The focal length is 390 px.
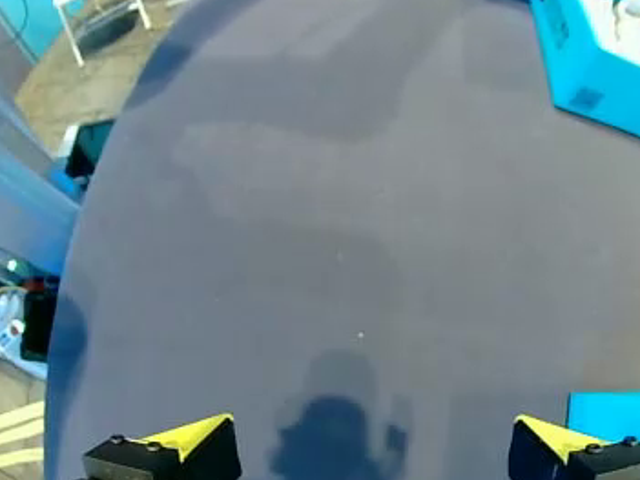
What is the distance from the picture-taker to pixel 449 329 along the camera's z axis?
38.0 centimetres

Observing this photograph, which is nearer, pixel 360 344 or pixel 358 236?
pixel 360 344

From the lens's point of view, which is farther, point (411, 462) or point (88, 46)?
point (88, 46)

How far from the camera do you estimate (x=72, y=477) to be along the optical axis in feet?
1.13

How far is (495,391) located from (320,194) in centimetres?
29.4

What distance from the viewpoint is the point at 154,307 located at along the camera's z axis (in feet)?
1.35

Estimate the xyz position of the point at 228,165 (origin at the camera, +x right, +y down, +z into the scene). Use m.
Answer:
(-0.114, -0.094, 0.465)

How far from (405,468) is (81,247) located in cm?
47.8

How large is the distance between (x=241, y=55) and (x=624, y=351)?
672mm

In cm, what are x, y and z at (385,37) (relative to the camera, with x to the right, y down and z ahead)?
(9.0, -31.5, 52.9)

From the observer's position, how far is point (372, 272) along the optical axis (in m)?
0.41

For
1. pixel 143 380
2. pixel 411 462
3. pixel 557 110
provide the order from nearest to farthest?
pixel 411 462 < pixel 143 380 < pixel 557 110

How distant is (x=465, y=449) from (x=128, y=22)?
7.973 feet

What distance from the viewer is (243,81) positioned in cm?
51.3

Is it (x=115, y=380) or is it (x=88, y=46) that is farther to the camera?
(x=88, y=46)

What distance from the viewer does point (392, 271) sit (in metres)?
0.41

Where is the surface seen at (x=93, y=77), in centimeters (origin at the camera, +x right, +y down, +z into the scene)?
(-120.5, -86.9, 163.6)

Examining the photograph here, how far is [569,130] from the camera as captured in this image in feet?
1.51

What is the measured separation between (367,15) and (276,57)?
0.556 feet

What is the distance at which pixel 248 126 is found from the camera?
1.583ft

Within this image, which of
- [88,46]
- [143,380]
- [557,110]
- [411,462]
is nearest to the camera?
[411,462]

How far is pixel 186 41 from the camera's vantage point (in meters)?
0.56

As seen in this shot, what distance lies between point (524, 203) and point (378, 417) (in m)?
0.31
